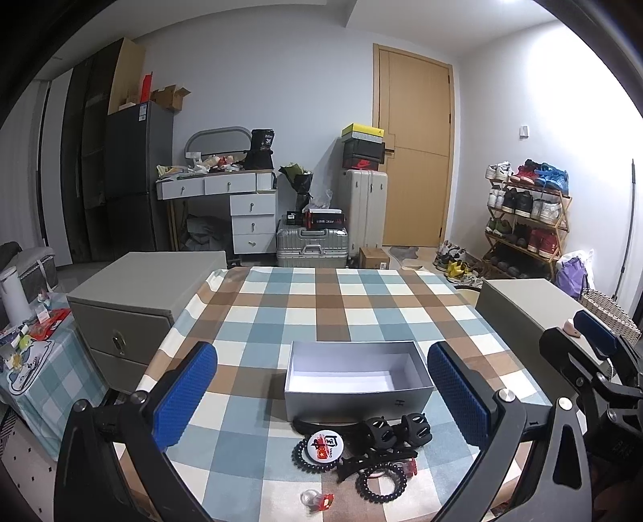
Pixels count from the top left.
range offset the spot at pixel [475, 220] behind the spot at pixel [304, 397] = 175 cm.
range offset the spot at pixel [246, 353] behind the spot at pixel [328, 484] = 20 cm.
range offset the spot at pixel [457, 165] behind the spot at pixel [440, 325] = 168 cm.
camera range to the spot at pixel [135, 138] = 130 cm.
